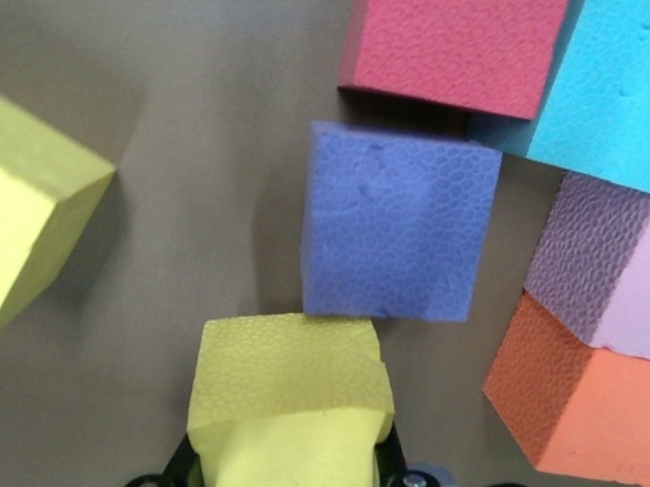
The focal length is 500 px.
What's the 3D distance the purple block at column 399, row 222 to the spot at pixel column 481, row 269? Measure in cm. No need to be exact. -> About 9 cm.
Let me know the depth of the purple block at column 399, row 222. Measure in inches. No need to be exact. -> About 6 in.
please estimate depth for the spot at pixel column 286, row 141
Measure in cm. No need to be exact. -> About 21 cm.
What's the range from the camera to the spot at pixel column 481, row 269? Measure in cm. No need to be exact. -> About 24 cm.
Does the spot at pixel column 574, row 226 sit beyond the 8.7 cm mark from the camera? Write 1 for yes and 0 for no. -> 1
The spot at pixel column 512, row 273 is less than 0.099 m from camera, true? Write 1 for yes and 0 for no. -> 0
